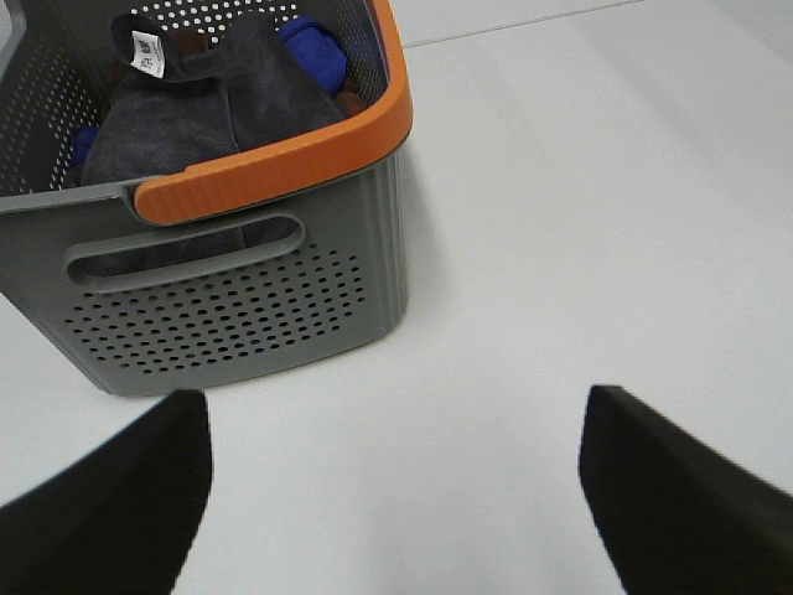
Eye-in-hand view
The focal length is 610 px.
Question: Up or down from the gripper's aim in the wrist cam: how far to the towel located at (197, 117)?
Answer: up: 0.013 metres

Question: Compared with the jaws, is the gray basket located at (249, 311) on the left or the right?
Answer: left

Question: How far forward, along the gripper's axis, is the towel from the tips of the jaws?
Answer: around 0.398 metres

Question: How far ahead, along the approach direction, is the gray basket from the gripper fingers?
Answer: around 0.234 metres

Question: Do we move right or left to line up with the towel?
Answer: left

